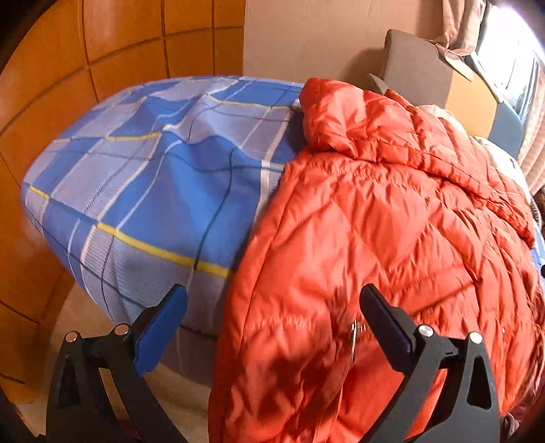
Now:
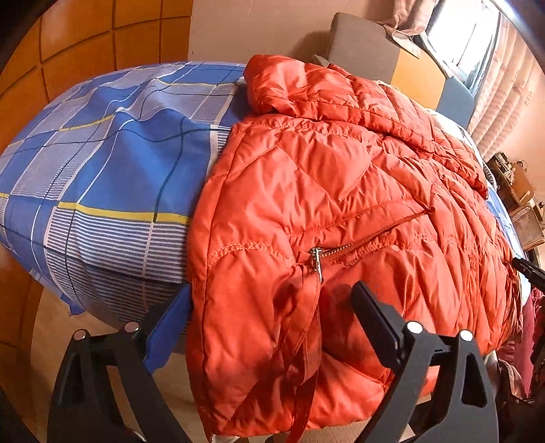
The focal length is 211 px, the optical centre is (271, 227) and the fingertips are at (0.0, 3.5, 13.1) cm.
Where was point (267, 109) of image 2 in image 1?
[324, 147]
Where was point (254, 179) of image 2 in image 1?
[303, 244]
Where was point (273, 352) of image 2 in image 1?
[291, 416]
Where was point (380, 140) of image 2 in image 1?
[439, 189]
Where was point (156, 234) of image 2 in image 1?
[196, 283]
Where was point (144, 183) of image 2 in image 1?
[187, 221]
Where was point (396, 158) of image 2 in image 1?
[453, 214]
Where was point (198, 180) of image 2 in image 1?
[244, 226]
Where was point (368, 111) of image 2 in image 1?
[428, 153]
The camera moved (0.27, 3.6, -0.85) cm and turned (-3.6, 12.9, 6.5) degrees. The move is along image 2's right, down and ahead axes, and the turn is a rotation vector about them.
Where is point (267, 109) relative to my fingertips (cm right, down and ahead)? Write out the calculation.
In image 1: (324, 147)
Lens distortion: too large to triangulate
Depth by eye ≈ 22.3 cm
Right of the camera ≈ -0.5 cm
Down from the camera ≈ -14.0 cm
From the fingertips = (right, down, depth) − fingertips = (-0.5, -14.0, 22.3) − (0.0, 3.5, 13.1) = (-0.5, -17.5, 9.2) cm
Between the fingers? no
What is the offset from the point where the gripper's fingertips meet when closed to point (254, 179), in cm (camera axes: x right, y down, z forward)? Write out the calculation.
In image 1: (303, 244)
Lens distortion: small
With the camera's turn undone = (303, 244) rotated by (3.6, -12.9, -6.5) degrees = (256, 230)
Shift in y = 230 − 179 = 51 px
Pixels from centre = 230 − 227 = 3 px
Depth = (focal length × move down − pixels from centre × move ahead) / shift = (211 × 3.6 − 3 × (-0.85)) / 51 = (759.6 − (-2.55)) / 51 = 762.15 / 51 = 14.9 cm
Right of the camera = (x − centre x) × depth / focal length = (254 − 271) × 14.9 / 211 = -1.2 cm
Down from the camera = (y − centre y) × depth / focal length = (179 − 227) × 14.9 / 211 = -3.4 cm
From the fingertips = (right, down, depth) − fingertips = (-1.2, -3.4, 14.9) − (0.0, 3.5, 13.1) = (-1.2, -6.9, 1.8) cm
Between the fingers? no
